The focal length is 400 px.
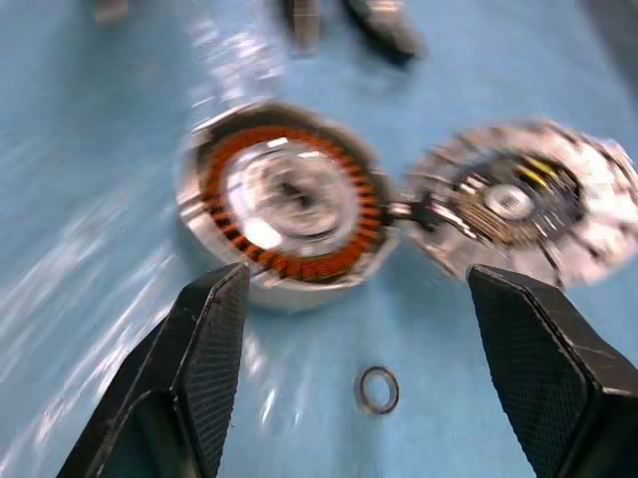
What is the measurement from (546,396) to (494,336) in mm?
22

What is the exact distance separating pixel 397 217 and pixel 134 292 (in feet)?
0.370

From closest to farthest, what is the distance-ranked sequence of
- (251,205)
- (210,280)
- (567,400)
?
1. (567,400)
2. (210,280)
3. (251,205)

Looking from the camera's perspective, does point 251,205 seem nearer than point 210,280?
No

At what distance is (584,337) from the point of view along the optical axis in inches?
2.59

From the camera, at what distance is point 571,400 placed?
62 mm

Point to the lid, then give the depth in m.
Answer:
[514, 205], 0.166 m

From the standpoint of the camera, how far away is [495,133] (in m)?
0.185

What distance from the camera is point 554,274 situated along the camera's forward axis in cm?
15.0

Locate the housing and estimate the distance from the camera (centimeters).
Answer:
[285,205], 16.3 centimeters

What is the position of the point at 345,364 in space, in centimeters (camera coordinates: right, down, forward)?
(1.3, 5.4, 16.9)

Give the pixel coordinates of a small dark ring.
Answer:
(378, 390)

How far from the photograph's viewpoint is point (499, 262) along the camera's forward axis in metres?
0.156

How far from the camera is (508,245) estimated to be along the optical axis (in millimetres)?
159

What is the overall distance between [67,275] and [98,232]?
0.020 metres

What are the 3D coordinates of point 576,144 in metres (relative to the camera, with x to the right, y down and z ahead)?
(0.113, -0.040, 0.169)

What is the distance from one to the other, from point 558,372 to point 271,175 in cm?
12.7

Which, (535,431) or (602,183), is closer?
(535,431)

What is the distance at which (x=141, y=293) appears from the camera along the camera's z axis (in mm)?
155

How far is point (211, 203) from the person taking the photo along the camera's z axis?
149 mm
